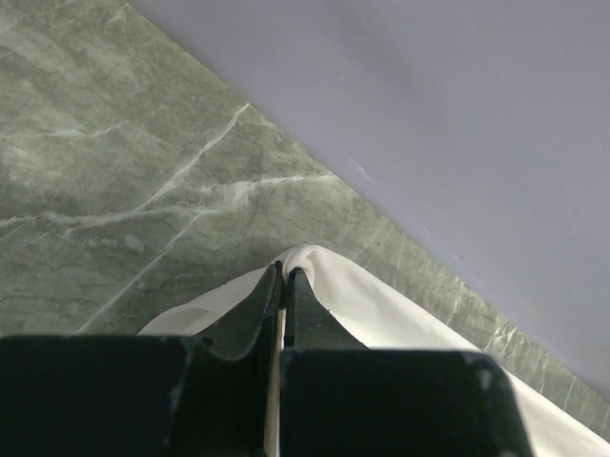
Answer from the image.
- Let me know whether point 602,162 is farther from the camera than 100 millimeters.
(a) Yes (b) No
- a
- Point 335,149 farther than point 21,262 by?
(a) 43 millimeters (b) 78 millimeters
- b
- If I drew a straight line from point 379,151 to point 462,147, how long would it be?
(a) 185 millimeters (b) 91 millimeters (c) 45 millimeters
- c
